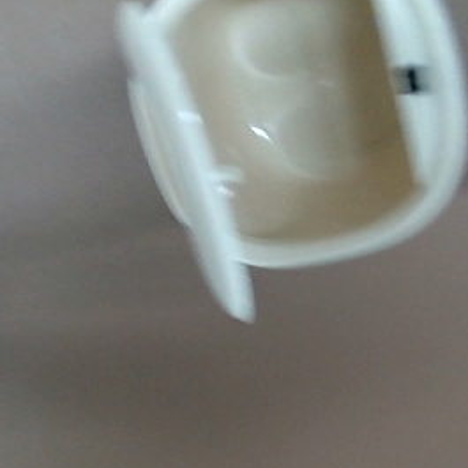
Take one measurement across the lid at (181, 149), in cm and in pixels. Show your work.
Physical size ≈ 20.2 cm
Edges: (118, 17), (253, 300)
Apparent size = √((253 − 118)² + (300 − 17)²) = 314 px
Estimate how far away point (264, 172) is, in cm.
39.8
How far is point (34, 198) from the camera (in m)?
0.482
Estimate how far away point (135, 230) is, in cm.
47.4
